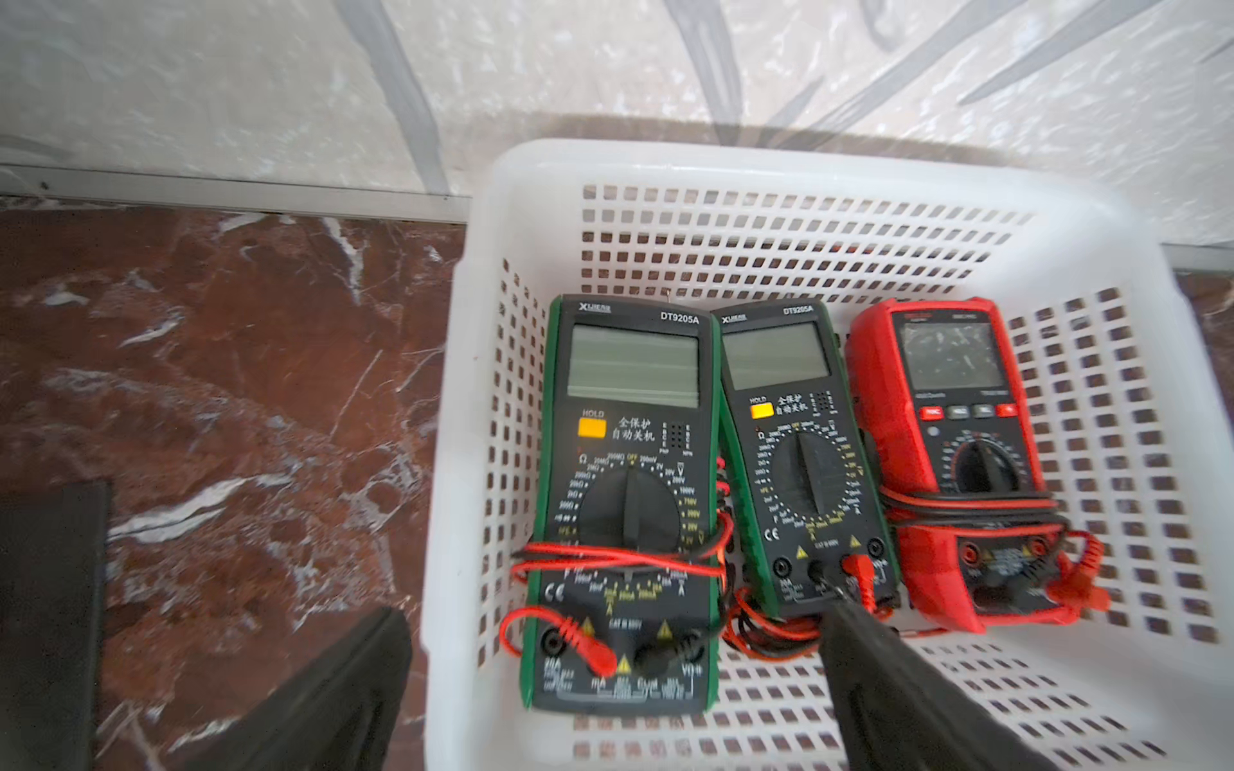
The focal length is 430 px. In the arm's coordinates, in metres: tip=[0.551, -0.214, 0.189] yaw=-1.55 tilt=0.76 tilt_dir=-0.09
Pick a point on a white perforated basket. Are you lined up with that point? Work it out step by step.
White perforated basket: at (508, 173)
Spot straight below the gripper: (591, 577)
Error right in the picture ≈ -0.042 m
Error up in the picture ≈ 0.165 m
Picture right, in the arm's axes = (cos(yaw), sin(yaw)) = (cos(-1.55), sin(-1.55)) = (0.021, -1.000)
Picture up, in the arm's axes = (-sin(yaw), cos(yaw)) = (1.000, 0.021)
Move = error right × picture right + error up × picture up = -0.042 × (0.021, -1.000) + 0.165 × (1.000, 0.021) = (0.164, 0.045) m
Target = tip + move = (0.551, -0.214) + (0.164, 0.045) = (0.715, -0.169) m
Length of the move = √(0.164² + 0.045²) = 0.170 m
Lined up (within 0.02 m)? 0.170 ≥ 0.02, so no
